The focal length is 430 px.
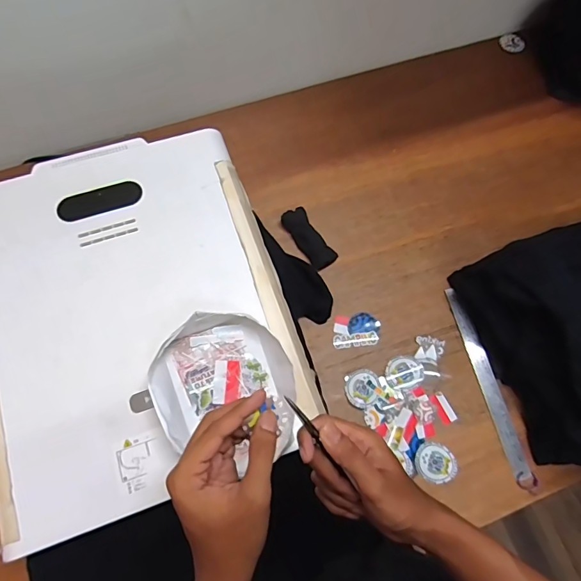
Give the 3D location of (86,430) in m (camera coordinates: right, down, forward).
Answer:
(-0.253, 0.173, 0.536)

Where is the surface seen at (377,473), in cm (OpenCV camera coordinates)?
(7.2, 15.3, 36.1)

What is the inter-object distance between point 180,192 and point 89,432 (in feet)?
1.159

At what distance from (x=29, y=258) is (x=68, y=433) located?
0.248 m

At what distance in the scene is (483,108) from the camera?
0.964 metres

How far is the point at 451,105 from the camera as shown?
969mm

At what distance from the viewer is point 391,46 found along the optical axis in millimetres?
1060

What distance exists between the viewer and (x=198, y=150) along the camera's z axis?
0.677 m

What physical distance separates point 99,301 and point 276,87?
819mm

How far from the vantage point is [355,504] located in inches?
15.04

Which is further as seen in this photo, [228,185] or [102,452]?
[228,185]

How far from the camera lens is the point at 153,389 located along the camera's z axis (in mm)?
504

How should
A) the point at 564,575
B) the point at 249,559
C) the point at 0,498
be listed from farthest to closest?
the point at 564,575 > the point at 0,498 > the point at 249,559

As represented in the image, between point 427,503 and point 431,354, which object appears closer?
point 427,503

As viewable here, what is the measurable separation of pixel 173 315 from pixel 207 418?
25.9cm

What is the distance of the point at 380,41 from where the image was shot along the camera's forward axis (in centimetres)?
106.2

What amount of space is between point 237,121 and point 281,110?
0.329ft

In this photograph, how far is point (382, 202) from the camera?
861 millimetres

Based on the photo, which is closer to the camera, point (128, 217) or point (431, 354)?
point (128, 217)

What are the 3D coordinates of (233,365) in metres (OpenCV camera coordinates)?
(-0.072, 0.095, 0.554)

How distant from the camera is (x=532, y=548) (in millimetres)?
1311

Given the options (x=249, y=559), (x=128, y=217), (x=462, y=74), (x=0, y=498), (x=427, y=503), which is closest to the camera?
(x=249, y=559)

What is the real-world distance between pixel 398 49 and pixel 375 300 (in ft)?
2.218
